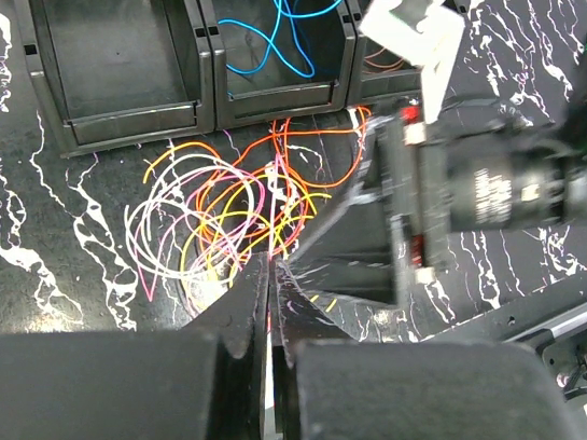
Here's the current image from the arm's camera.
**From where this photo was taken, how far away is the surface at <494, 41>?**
Around 496 mm.

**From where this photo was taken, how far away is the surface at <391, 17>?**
Around 202 mm.

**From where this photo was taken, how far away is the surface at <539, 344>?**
Around 444 mm.

